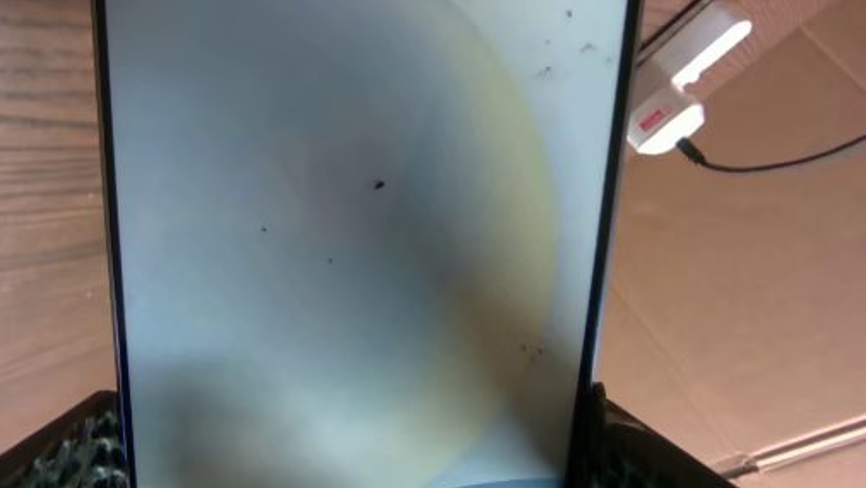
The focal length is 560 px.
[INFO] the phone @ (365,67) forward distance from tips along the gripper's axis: 0.2 in
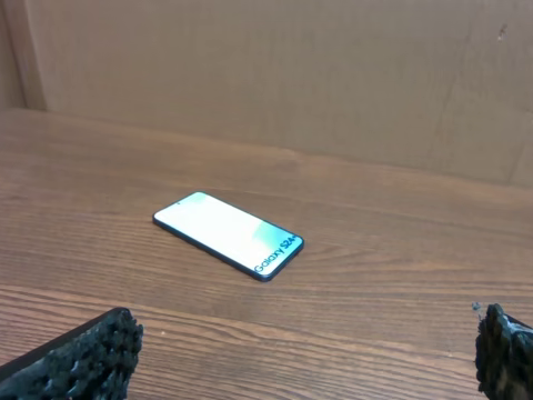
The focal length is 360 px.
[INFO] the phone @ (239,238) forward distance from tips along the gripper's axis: 10.1 in
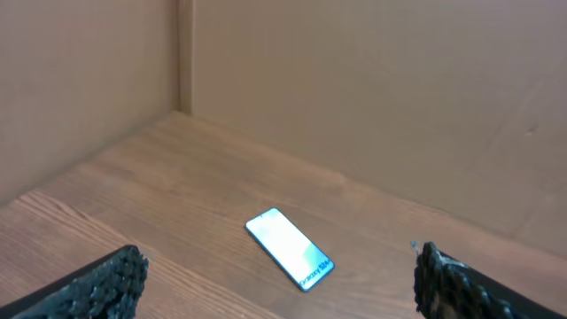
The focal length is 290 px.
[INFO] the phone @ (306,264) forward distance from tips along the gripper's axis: 11.0 in
